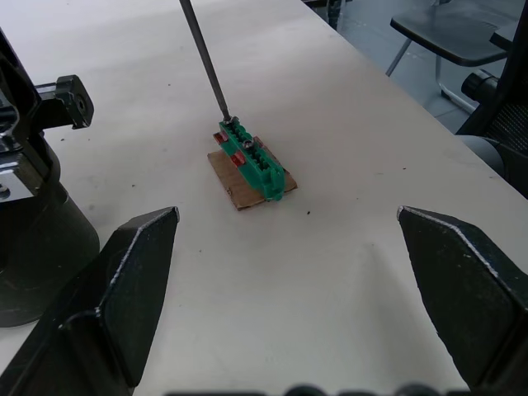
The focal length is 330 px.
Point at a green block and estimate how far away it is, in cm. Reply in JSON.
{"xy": [261, 171], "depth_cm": 12.9}
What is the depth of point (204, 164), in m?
0.16
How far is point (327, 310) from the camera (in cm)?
10.6
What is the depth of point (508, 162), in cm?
27.3
